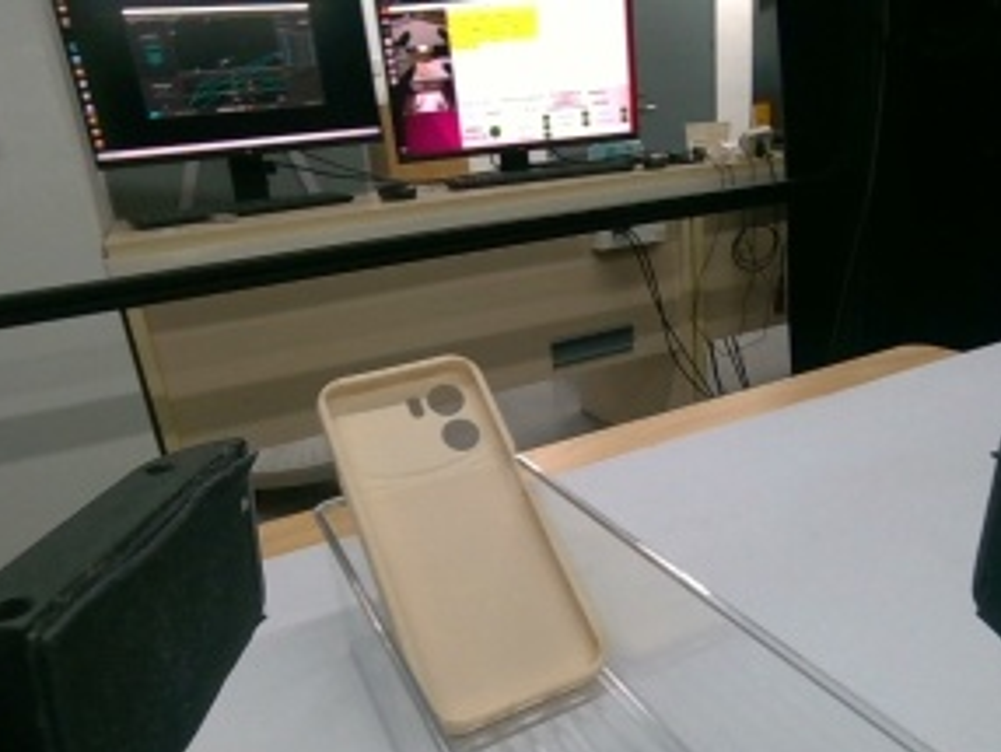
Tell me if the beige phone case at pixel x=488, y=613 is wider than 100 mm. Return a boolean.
False

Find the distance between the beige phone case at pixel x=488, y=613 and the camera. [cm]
32.0

